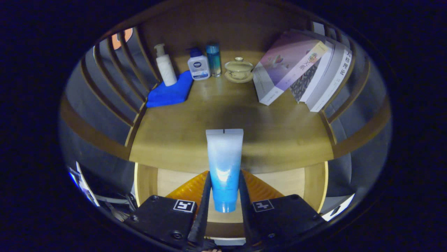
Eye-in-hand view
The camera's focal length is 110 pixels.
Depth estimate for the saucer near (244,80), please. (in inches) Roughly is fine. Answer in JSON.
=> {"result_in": 12}
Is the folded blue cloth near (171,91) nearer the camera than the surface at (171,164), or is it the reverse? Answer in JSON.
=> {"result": "surface at (171,164)"}
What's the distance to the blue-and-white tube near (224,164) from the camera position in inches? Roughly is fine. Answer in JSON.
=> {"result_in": 5}
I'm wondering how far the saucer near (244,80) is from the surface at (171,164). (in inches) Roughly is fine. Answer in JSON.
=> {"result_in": 12}
